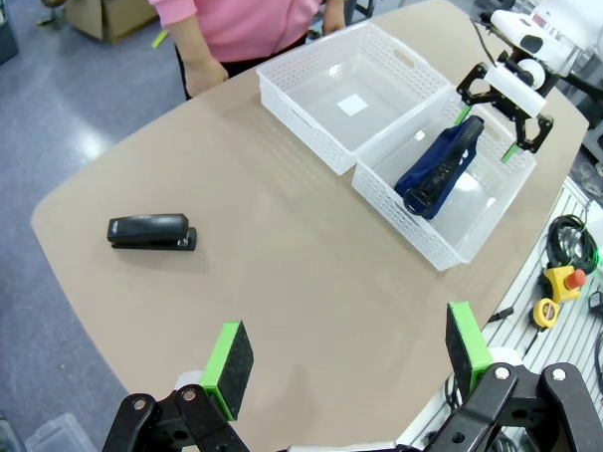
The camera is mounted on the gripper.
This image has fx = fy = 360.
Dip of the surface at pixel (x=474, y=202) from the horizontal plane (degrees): 1°
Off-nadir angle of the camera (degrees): 26°
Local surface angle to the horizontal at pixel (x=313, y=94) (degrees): 1°
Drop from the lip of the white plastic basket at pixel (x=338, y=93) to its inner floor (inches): 3 inches
